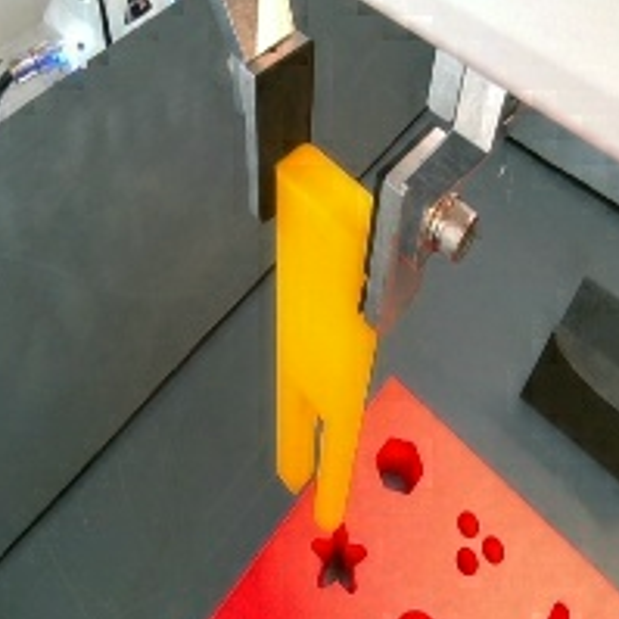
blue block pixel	Not in view.
red block position in the image	(x=437, y=598)
